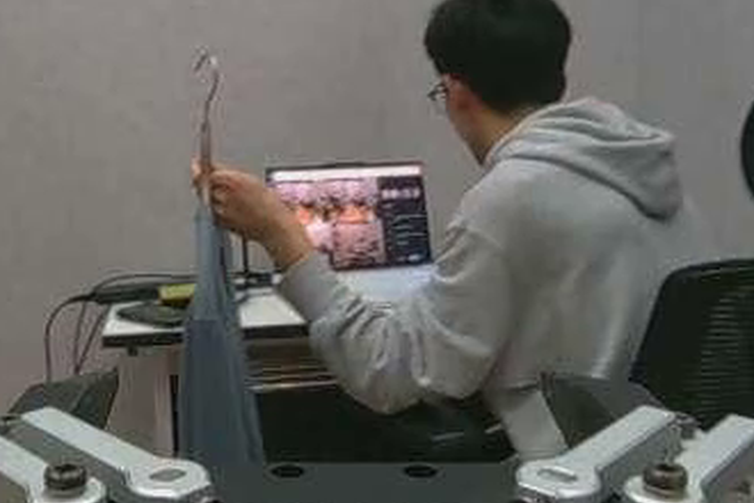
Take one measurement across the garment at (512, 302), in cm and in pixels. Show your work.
Actual span ≈ 47.4 cm
Opposite edges: (361, 399), (683, 194)
Span in the image = √((683 − 361)² + (399 − 194)²) = 382 px
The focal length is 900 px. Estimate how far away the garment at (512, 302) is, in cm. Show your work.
Depth = focal length × actual span / span in the image = 900 × 47.4 / 382 = 111.7 cm
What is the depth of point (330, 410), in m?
1.65
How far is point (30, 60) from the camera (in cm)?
202.5
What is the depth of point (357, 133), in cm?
212.0
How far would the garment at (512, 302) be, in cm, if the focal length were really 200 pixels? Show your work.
Depth = focal length × actual span / span in the image = 200 × 47.4 / 382 = 24.8 cm
